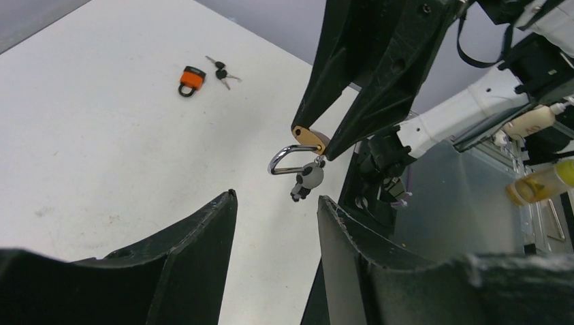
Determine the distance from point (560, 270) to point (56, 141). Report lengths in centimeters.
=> 63.2 centimeters.
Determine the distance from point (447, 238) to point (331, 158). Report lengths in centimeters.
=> 60.2 centimeters.
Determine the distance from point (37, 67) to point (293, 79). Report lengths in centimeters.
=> 53.6 centimeters.
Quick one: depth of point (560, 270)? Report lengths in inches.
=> 1.3 inches.
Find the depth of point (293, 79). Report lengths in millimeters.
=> 764 millimeters.
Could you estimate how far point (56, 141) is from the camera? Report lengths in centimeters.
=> 49.8 centimeters.
